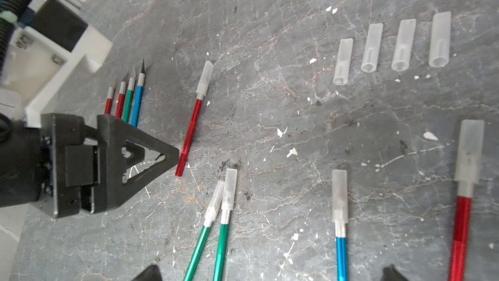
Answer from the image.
Is pulling the protective cap at (212, 211) to the left in the photo a way to move it away from the translucent cap at (341, 74)?
Yes.
A box must be placed so both the protective cap at (212, 211) and the translucent cap at (341, 74) are to its right in the image. Which one should it sit just beside, the translucent cap at (341, 74) or the protective cap at (212, 211)?
The protective cap.
